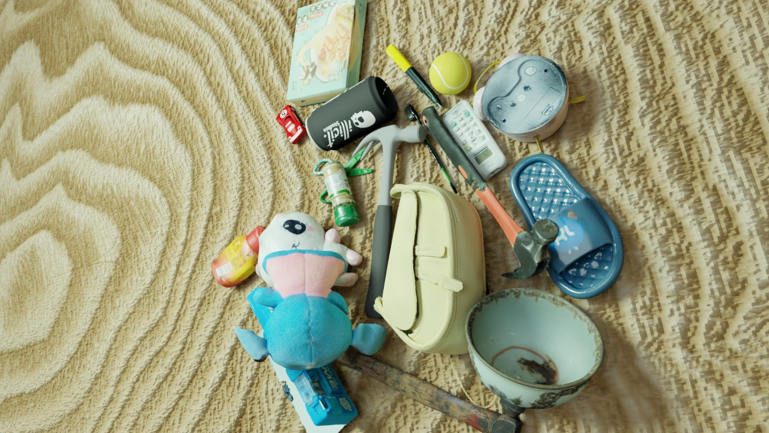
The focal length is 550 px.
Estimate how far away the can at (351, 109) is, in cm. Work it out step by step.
Edge pixels: (312, 139), (391, 91)
Real span ≈ 15.8 cm
Span in pixels = √((391 - 312)² + (139 - 91)²) = 92 px
Depth = focal length × real span / span in pixels = 550 × 15.8 / 92 = 94.5 cm
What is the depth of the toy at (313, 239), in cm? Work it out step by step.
Edge pixels: (257, 257), (362, 257)
Real span ≈ 17.5 cm
Span in pixels = 362 - 257 = 105 px
Depth = focal length × real span / span in pixels = 550 × 17.5 / 105 = 91.7 cm
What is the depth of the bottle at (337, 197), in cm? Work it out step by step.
Edge pixels: (331, 161), (349, 225)
Real span ≈ 11.3 cm
Span in pixels = √((349 - 331)² + (225 - 161)²) = 66 px
Depth = focal length × real span / span in pixels = 550 × 11.3 / 66 = 94.2 cm
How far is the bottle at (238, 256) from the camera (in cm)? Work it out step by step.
Edge pixels: (212, 274), (265, 227)
Real span ≈ 13.0 cm
Span in pixels = √((265 - 212)² + (274 - 227)²) = 71 px
Depth = focal length × real span / span in pixels = 550 × 13.0 / 71 = 100.7 cm
